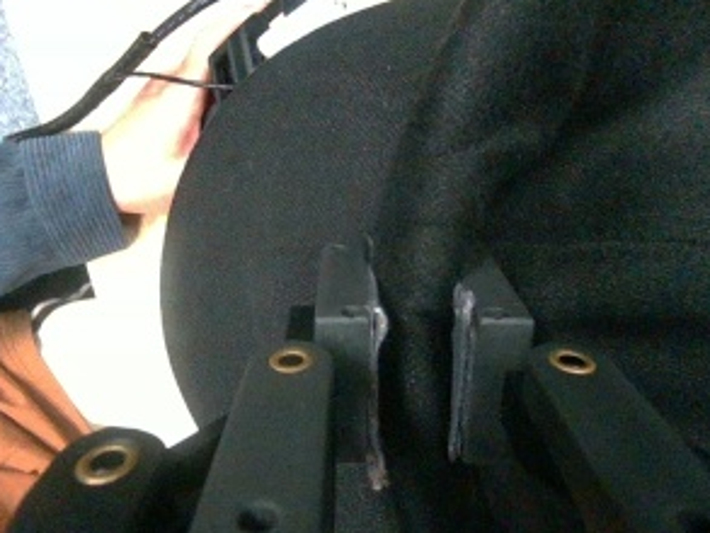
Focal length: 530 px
- At what distance from the camera does the spot at (x=49, y=398) appear?
- around 15.8 inches
- Looking at this photo, what's the depth of the spot at (x=592, y=422)?
- around 2.5 inches
- From where this photo was taken, how far away is the spot at (x=39, y=296)?
- around 17.3 inches
- So how far is the spot at (x=139, y=221) from the spot at (x=490, y=308)?
- around 13.4 inches
- The spot at (x=248, y=425) is it farther from camera than the spot at (x=139, y=221)? Yes or no?
- no
